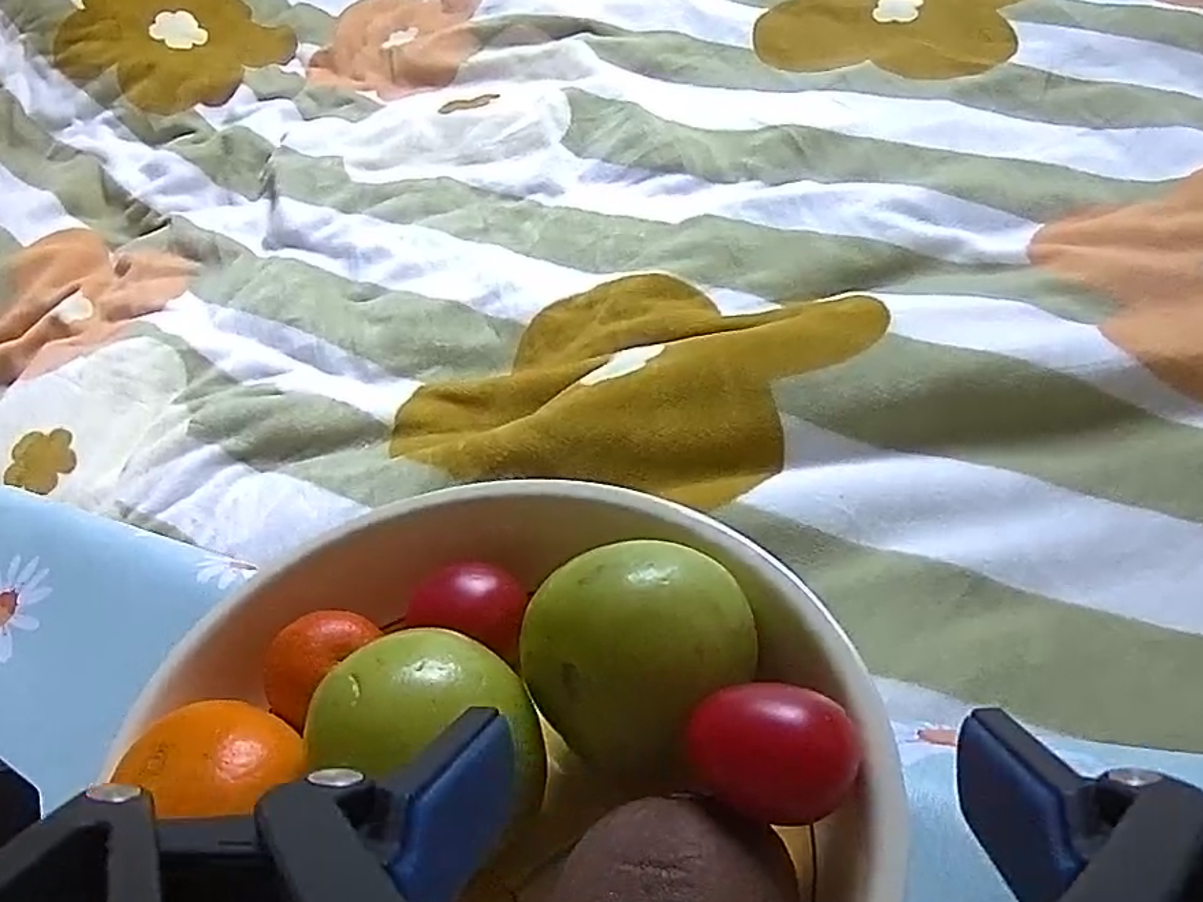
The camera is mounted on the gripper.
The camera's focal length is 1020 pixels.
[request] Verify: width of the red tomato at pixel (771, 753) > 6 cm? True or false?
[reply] false
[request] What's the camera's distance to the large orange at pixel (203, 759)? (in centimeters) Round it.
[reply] Its depth is about 20 cm.
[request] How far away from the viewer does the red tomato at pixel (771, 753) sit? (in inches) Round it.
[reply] Approximately 8 in.
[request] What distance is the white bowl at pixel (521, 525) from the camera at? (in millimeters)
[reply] It's roughly 267 mm from the lens.
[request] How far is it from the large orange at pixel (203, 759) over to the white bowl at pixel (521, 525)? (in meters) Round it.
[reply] That's roughly 0.10 m.
